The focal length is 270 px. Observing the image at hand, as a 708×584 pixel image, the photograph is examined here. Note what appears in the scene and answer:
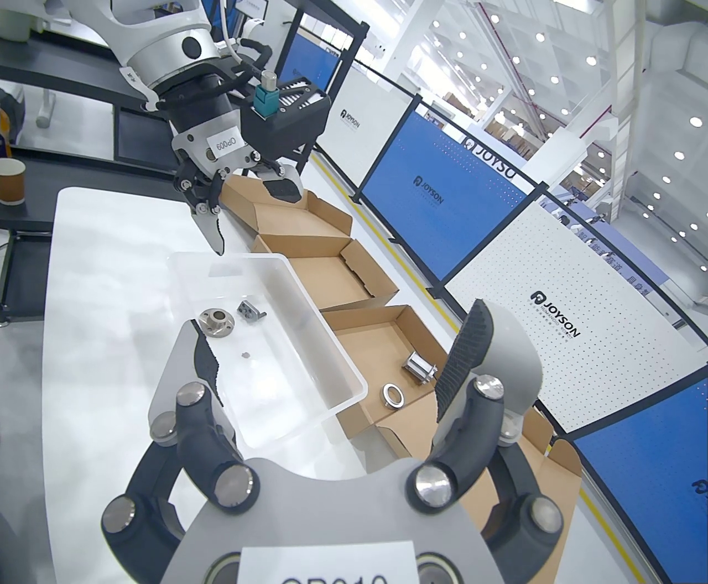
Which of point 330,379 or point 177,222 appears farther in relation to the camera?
point 177,222

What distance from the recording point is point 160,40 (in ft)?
0.550

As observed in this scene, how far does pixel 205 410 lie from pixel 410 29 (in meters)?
4.764

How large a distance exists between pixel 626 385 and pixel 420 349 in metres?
0.551

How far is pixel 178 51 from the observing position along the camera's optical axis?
175mm

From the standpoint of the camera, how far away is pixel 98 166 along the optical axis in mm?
513

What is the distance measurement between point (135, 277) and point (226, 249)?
183 millimetres

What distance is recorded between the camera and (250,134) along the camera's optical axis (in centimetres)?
17.8

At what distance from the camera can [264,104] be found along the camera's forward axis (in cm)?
16.0

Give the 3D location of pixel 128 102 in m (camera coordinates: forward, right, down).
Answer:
(0.473, -0.429, -0.377)

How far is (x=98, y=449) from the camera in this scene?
0.829 ft

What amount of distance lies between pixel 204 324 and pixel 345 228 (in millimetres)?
514

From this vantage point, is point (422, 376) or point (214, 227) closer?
point (214, 227)

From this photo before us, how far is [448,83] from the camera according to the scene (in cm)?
472.9

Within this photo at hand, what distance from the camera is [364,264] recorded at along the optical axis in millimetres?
736

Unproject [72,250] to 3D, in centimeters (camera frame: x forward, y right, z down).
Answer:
(36.8, -41.1, -6.5)

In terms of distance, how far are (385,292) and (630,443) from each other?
753 millimetres

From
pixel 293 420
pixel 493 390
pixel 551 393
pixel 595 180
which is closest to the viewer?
pixel 493 390

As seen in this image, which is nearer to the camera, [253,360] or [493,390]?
[493,390]

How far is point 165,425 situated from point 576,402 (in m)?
0.969

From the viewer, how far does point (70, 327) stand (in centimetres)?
30.8

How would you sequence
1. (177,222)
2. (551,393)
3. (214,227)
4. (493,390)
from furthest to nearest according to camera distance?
(551,393)
(177,222)
(214,227)
(493,390)

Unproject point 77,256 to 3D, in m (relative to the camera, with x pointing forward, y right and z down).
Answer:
(0.367, -0.400, -0.056)
